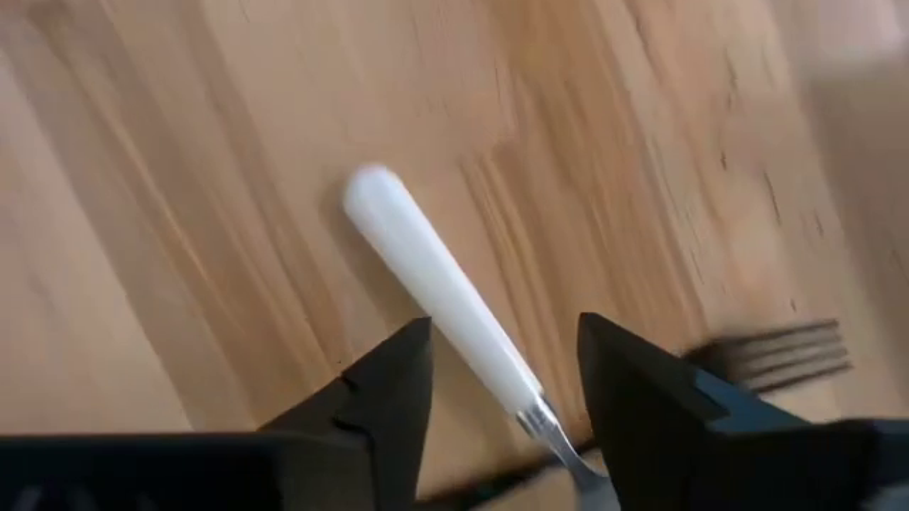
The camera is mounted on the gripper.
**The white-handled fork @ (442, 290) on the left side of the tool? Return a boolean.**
true

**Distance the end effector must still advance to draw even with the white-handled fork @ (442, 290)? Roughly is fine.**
3 cm

